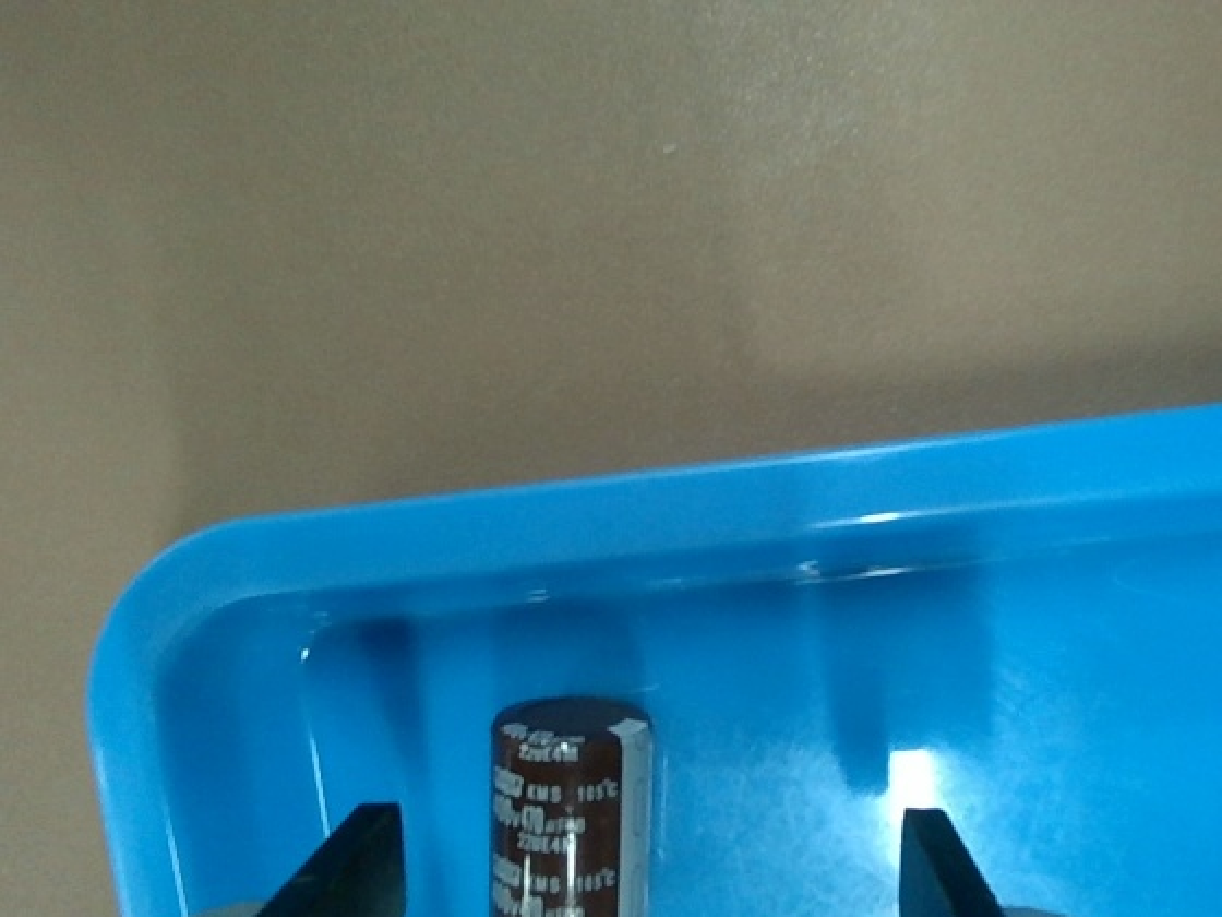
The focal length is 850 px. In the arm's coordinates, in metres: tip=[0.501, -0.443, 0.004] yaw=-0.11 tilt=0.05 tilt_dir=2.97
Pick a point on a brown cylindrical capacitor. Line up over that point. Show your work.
Brown cylindrical capacitor: pixel (574, 839)
Spot straight below the gripper: (652, 853)
Gap right in the picture ≈ -0.011 m
Gap up in the picture ≈ 0.010 m
Picture right, in the arm's axes = (cos(yaw), sin(yaw)) = (cos(-0.11), sin(-0.11)) = (0.994, -0.110)
Picture up, in the arm's axes = (-sin(yaw), cos(yaw)) = (0.110, 0.994)
Move = gap right · picture right + gap up · picture up = -0.011 · (0.994, -0.110) + 0.010 · (0.110, 0.994) = (-0.010, 0.011) m
Target = tip + move = (0.501, -0.443) + (-0.010, 0.011) = (0.491, -0.432) m
Distance to move = √((-0.010)² + 0.011²) = 0.015 m
Lined up to begin with (within 0.02 m)? 0.015 < 0.02, so yes
